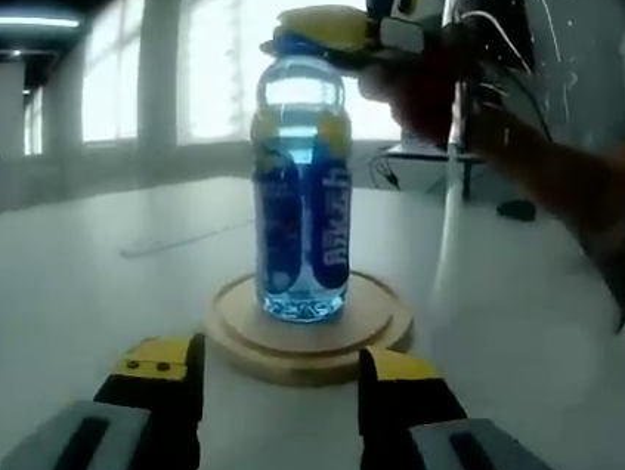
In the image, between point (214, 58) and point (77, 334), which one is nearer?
point (77, 334)

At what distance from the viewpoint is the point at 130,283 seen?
1.001 feet

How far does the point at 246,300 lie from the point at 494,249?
0.370 meters

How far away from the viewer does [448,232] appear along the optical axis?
1.684ft

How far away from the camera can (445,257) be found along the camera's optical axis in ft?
1.300

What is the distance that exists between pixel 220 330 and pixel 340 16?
0.768 feet

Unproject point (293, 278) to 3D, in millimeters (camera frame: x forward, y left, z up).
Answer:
(210, 13, -29)

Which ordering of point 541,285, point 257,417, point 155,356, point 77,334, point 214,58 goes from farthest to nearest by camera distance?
point 214,58
point 541,285
point 77,334
point 257,417
point 155,356

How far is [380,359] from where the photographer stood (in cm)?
9.8

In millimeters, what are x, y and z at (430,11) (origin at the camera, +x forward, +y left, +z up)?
(203, -107, 188)

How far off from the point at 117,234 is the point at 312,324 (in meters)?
0.435

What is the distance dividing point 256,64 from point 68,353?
1.884 metres

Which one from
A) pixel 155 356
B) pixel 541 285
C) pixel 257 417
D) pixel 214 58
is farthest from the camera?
pixel 214 58

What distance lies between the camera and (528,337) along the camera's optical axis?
205mm

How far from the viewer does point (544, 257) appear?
0.366 meters

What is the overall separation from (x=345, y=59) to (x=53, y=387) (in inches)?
12.96

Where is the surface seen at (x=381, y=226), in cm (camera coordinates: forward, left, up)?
(55.7, -12.6, 1.4)

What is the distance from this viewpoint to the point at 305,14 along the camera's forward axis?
0.165 metres

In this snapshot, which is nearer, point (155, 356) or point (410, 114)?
point (155, 356)

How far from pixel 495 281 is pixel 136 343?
363 mm

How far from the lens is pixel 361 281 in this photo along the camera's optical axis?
0.300 metres

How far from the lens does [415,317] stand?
0.850 feet

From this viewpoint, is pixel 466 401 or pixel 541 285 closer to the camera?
pixel 466 401
